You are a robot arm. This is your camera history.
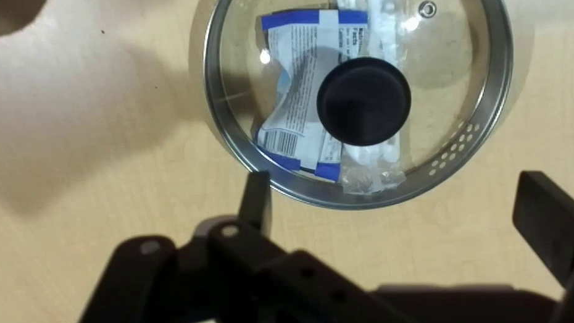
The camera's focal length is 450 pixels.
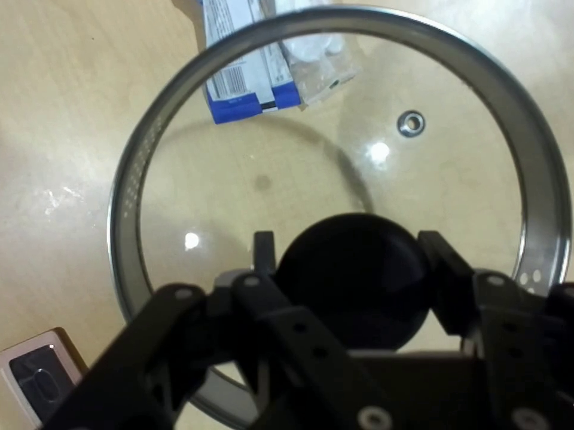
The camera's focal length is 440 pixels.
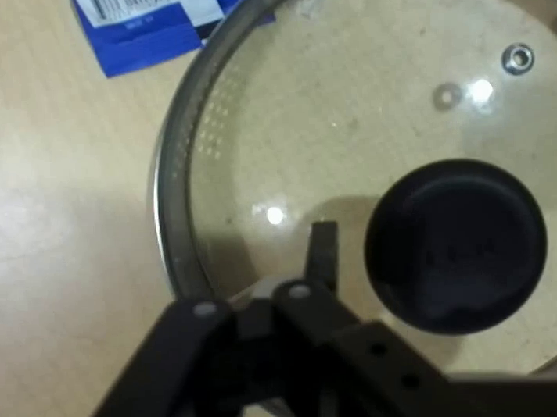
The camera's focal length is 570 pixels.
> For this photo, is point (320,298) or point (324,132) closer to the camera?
point (320,298)
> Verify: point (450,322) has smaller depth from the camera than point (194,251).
yes
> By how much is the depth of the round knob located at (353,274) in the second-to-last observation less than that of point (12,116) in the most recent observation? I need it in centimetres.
10.9
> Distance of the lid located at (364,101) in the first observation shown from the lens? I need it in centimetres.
25.3
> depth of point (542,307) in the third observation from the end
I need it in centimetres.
9.1
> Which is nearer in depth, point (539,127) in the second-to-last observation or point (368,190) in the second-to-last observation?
point (539,127) in the second-to-last observation
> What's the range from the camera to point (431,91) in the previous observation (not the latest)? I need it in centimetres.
34.7
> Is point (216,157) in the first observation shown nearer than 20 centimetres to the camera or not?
no
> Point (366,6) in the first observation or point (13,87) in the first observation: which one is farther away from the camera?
point (13,87) in the first observation
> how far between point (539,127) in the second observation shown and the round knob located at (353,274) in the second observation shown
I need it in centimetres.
11.6
